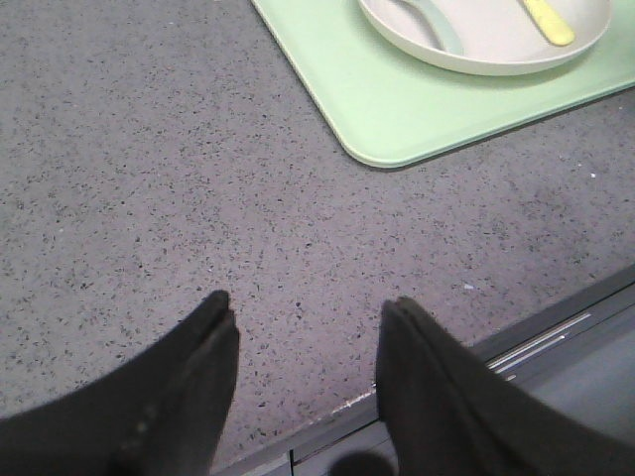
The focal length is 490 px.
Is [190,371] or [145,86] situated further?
[145,86]

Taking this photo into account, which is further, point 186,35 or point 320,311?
point 186,35

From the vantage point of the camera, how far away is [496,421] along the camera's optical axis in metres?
0.070

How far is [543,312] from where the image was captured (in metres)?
0.291

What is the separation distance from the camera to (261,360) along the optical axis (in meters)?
0.270

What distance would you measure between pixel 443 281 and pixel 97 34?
0.359 meters

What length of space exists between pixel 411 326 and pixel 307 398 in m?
0.176

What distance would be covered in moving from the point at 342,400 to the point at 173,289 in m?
0.119

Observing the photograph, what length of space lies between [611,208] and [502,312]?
11.8cm

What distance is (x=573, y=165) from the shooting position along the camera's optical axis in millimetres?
354

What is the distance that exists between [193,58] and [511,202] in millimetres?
279

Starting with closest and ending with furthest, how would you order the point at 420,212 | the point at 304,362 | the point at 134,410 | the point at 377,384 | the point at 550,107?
the point at 134,410, the point at 377,384, the point at 304,362, the point at 420,212, the point at 550,107

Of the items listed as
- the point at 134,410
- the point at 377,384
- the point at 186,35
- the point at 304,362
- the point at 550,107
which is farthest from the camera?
the point at 186,35

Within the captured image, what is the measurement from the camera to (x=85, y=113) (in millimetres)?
374

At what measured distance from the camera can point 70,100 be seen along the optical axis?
1.251ft

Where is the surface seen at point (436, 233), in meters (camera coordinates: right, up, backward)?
(0.077, -0.011, -0.319)

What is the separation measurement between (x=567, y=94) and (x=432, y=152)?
134 mm

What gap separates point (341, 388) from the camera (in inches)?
10.33

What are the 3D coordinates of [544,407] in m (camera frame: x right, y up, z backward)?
(0.034, -0.029, -0.074)

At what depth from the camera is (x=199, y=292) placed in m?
0.292

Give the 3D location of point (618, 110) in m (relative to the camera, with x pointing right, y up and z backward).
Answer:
(0.236, 0.083, -0.386)

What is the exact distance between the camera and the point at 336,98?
385mm

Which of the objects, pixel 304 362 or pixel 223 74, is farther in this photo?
pixel 223 74
